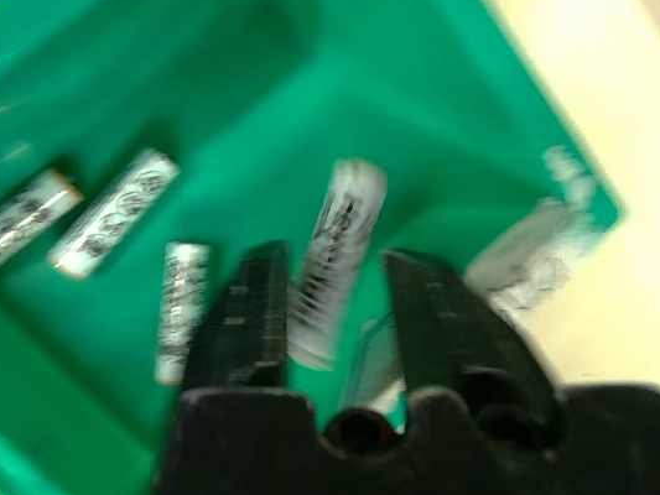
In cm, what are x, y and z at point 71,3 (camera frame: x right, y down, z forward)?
(-4.7, -4.5, 8.6)

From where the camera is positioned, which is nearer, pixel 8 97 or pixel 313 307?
pixel 8 97

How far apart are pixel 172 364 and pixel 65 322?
3.5 centimetres

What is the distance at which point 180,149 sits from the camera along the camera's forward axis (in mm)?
151

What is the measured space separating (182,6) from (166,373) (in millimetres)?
106

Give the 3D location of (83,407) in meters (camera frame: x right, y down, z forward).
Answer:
(-0.074, 0.048, 0.141)

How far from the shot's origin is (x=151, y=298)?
15.3 cm

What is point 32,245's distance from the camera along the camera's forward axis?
0.142 m

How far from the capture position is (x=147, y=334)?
15.3cm

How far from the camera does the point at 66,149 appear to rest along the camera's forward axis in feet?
0.443

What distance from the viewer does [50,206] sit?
0.131 metres

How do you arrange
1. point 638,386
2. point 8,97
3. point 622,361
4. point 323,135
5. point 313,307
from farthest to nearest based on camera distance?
1. point 622,361
2. point 323,135
3. point 313,307
4. point 8,97
5. point 638,386

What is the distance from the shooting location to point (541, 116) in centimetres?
10.9

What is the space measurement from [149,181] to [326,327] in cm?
6.8

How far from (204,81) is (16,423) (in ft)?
0.354

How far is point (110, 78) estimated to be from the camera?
0.121 m

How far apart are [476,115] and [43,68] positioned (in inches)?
3.74

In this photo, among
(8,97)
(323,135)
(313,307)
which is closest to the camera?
(8,97)

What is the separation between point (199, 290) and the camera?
0.502 ft

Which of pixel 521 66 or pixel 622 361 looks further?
pixel 622 361

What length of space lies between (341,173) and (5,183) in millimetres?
92

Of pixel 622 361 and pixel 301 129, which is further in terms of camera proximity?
pixel 622 361

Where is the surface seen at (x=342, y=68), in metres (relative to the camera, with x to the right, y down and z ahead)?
(0.004, -0.058, 0.158)
